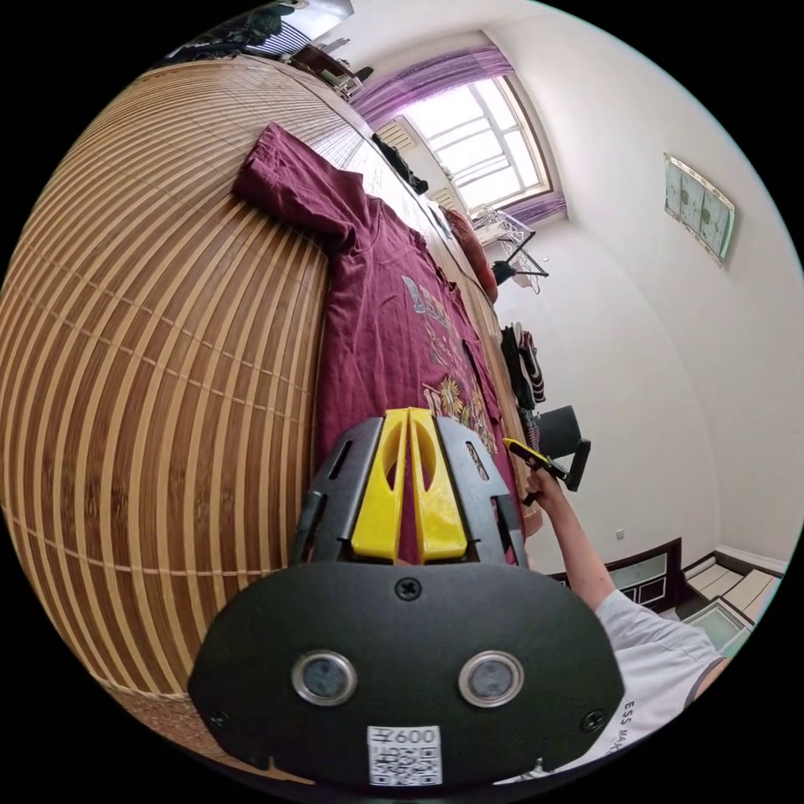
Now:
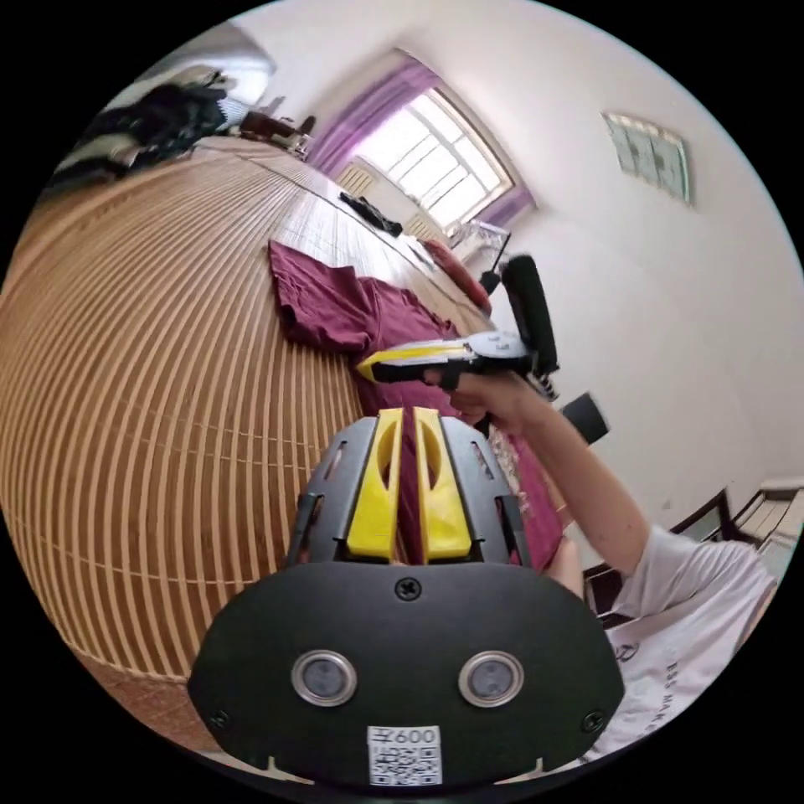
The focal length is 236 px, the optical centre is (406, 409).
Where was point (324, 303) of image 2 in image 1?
[311, 190]
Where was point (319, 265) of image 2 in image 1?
[322, 162]
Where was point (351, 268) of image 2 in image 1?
[359, 178]
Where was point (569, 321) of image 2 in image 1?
[568, 334]
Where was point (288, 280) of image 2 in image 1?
[273, 152]
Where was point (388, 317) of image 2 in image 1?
[386, 241]
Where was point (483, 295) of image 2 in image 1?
[492, 281]
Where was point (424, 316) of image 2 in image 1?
[428, 264]
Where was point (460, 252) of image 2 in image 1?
[479, 235]
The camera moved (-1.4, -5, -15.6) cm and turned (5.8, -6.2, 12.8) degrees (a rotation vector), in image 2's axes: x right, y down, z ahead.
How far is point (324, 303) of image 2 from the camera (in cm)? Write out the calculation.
Same point in image 1: (311, 190)
Lens distortion: too large to triangulate
Estimated depth ≈ 45.7 cm
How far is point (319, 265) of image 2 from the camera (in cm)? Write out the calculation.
Same point in image 1: (322, 162)
Lens distortion: too large to triangulate
Estimated depth ≈ 51.2 cm
